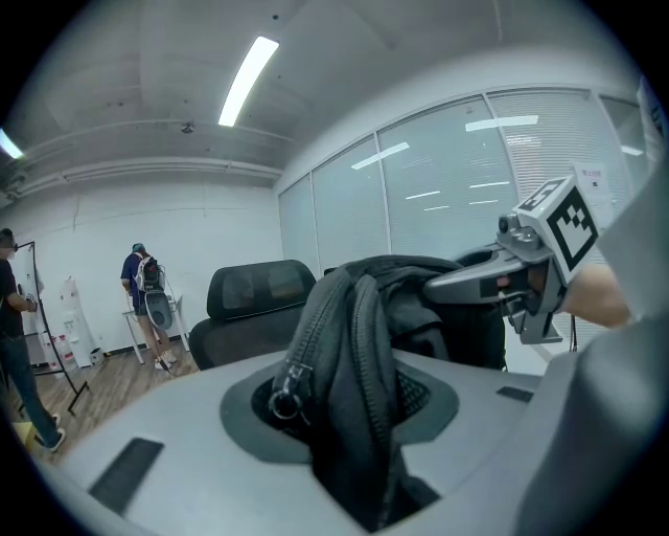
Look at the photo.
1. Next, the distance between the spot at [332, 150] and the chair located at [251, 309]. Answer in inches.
79.2 in
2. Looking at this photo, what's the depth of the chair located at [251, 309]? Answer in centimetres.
45.3 cm
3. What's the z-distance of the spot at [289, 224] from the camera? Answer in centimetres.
263.1 cm
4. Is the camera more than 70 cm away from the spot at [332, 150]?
yes
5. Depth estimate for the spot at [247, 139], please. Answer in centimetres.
198.6 cm
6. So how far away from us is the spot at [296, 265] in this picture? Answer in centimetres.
54.3 cm
